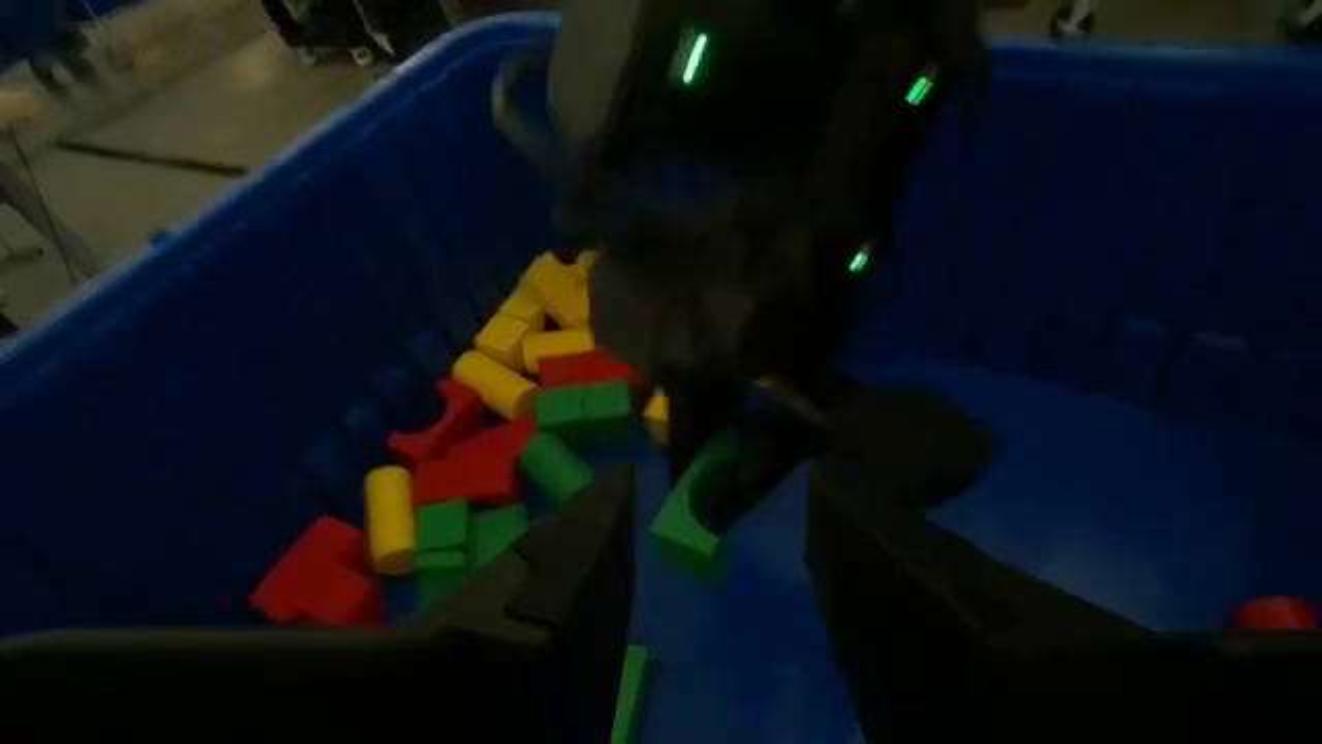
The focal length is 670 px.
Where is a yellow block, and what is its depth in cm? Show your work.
Location: (387, 486)
Endpoints: (386, 466), (393, 573)
Span in the image = √((393 − 386)² + (573 − 466)²) = 107 px
Actual span ≈ 6.7 cm
Distance = focal length × actual span / span in the image = 670 × 6.7 / 107 = 42.0 cm
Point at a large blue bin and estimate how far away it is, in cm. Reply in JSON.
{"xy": [1095, 298], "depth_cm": 36.1}
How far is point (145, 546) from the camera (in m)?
0.324
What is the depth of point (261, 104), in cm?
320.5
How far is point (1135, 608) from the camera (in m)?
0.326
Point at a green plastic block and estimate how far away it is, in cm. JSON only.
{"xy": [552, 466], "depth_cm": 41.2}
